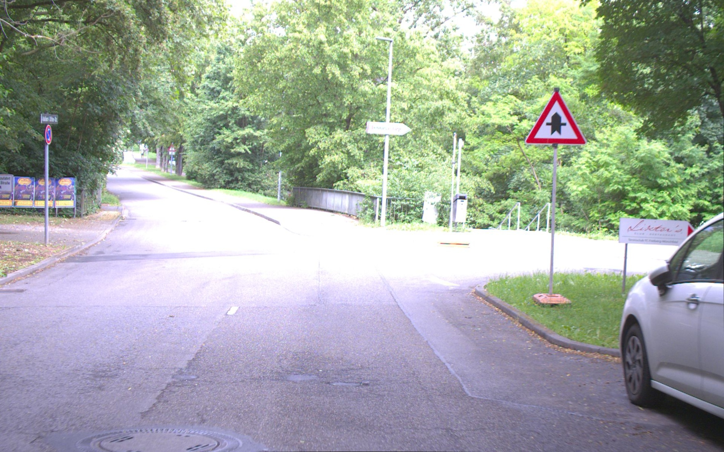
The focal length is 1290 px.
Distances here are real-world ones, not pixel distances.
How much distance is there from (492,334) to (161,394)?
5.74 m

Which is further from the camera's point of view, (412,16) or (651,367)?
(412,16)

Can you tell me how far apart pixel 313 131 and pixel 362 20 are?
217 inches

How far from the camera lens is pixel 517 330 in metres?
14.9

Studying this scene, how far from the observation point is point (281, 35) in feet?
189

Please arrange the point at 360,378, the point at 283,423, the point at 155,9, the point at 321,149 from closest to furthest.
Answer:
the point at 283,423, the point at 360,378, the point at 155,9, the point at 321,149

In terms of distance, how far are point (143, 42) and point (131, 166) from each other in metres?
17.6

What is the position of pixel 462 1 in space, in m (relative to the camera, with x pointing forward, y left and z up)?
(73.48, -5.84, 12.42)

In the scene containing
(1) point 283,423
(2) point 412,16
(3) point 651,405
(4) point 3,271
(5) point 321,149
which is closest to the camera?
(1) point 283,423

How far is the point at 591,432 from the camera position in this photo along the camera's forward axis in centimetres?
834

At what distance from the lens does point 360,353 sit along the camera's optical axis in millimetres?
12376

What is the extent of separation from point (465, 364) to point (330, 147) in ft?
149

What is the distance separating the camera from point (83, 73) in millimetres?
42560

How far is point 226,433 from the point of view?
8031 mm

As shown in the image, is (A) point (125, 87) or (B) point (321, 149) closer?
(A) point (125, 87)

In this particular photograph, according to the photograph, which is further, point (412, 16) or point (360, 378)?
point (412, 16)

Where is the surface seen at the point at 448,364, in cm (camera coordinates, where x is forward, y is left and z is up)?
(1166, -80, -128)

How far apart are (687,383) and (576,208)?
4323 cm

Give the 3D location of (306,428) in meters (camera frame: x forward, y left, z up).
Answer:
(8.28, 0.34, -1.32)

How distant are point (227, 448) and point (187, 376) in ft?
9.68

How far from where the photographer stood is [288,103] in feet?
195

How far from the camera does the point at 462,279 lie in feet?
77.9

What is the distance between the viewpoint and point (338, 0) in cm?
5676
